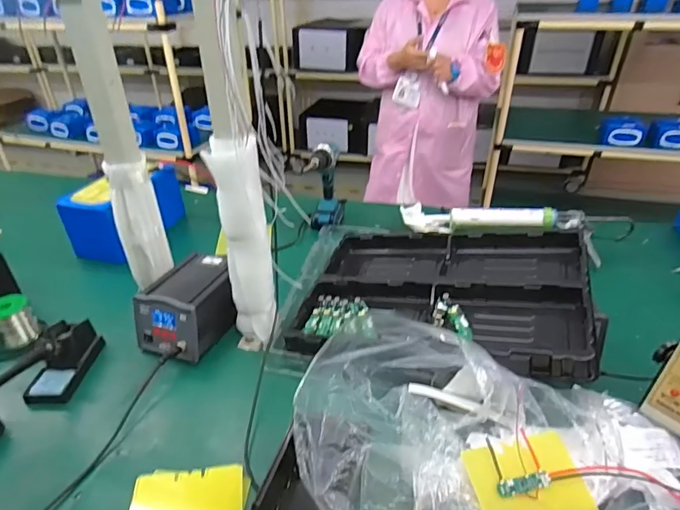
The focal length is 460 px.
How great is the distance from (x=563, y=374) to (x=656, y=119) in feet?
5.408

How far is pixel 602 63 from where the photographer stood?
2376 millimetres

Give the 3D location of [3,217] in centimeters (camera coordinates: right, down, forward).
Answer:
(-107.4, -11.7, 144.3)

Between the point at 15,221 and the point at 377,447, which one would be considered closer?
the point at 377,447

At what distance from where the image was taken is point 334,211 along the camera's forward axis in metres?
1.156

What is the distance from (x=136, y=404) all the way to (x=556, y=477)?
582 millimetres

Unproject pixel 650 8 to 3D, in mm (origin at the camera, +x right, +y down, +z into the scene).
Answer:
(1123, -885, 1779)

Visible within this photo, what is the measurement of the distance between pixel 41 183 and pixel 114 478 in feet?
4.632

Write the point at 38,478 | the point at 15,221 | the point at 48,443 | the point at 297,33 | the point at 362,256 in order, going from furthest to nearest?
the point at 297,33
the point at 15,221
the point at 362,256
the point at 48,443
the point at 38,478

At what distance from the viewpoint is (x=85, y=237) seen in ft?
3.375

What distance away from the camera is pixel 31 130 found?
82.63 inches

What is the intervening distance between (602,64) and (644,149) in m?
0.820

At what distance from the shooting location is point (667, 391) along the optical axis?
0.593m

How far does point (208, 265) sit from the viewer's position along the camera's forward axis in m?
0.841

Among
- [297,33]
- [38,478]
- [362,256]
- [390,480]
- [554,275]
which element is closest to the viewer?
[390,480]

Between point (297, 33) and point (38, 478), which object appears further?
point (297, 33)

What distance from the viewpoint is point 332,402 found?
582mm

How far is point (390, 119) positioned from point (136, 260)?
44.51 inches

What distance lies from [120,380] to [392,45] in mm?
1323

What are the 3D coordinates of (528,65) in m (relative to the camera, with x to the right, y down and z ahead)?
(0.953, -0.952, 2.445)

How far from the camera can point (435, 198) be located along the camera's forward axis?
1.713 metres

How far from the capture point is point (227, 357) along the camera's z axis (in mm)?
789

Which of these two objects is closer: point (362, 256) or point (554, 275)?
point (554, 275)
